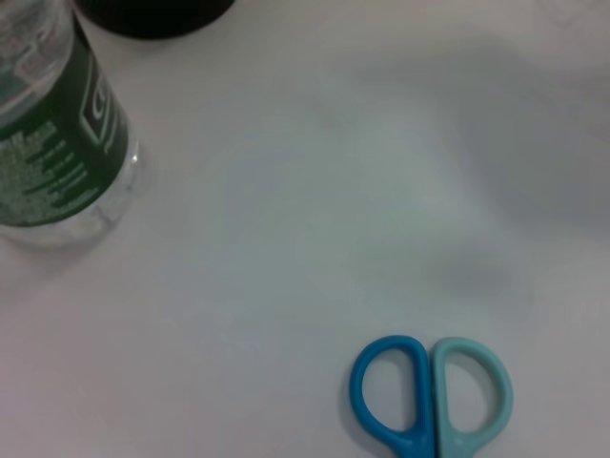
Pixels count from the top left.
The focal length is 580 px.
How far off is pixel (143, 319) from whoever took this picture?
206 millimetres
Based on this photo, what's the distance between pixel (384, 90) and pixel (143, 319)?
131 millimetres
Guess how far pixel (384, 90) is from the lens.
240 millimetres
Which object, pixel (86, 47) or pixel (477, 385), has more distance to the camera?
Pixel (477, 385)
